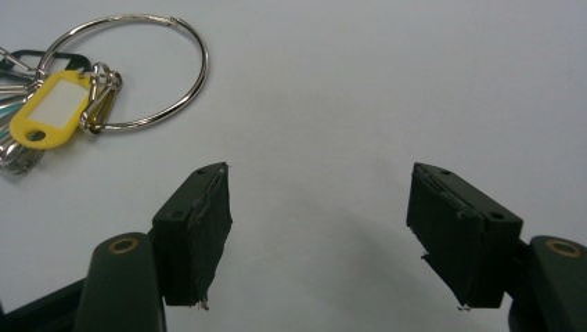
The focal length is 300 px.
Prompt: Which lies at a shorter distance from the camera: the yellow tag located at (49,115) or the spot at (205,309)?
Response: The spot at (205,309) is the nearer one.

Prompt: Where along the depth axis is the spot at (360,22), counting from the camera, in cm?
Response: Somewhere near 18.9 cm.

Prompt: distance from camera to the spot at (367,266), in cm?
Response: 12.0 cm or so.

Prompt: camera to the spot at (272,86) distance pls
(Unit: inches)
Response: About 6.4 in.

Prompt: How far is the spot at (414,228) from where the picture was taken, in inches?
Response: 3.7 in, roughly.

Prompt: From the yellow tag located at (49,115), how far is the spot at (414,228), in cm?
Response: Best guess: 16.0 cm.

